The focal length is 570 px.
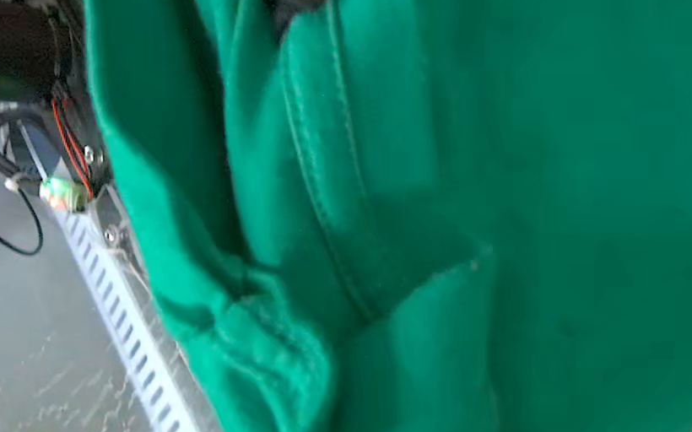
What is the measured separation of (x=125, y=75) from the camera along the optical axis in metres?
0.097

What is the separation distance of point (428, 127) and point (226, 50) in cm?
3.7

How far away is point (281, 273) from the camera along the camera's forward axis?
9.0 centimetres

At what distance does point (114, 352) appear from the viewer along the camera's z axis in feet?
1.219

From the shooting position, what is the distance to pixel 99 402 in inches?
15.19

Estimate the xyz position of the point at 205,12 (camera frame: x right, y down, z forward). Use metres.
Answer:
(-0.026, -0.035, 0.102)

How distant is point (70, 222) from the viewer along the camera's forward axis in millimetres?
392

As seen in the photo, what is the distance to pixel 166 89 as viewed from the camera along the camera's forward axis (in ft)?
0.331

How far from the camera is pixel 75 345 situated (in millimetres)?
401

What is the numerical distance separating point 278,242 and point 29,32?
346mm

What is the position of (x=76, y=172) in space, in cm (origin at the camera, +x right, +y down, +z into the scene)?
(-17.7, -2.7, 36.3)

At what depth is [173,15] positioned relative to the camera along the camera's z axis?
105 millimetres

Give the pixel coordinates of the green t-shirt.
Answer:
[524, 132]
